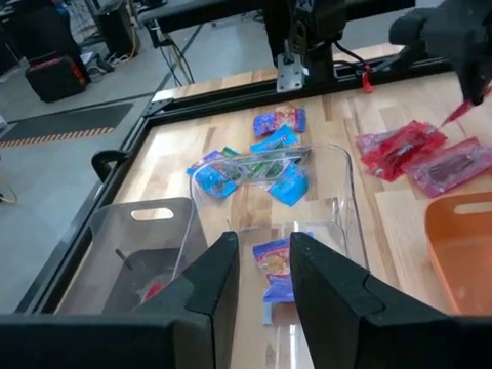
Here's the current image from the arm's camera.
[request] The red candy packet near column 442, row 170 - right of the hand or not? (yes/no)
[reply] yes
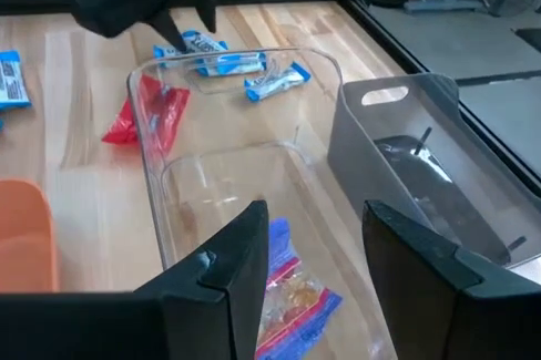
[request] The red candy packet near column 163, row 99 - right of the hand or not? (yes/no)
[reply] no
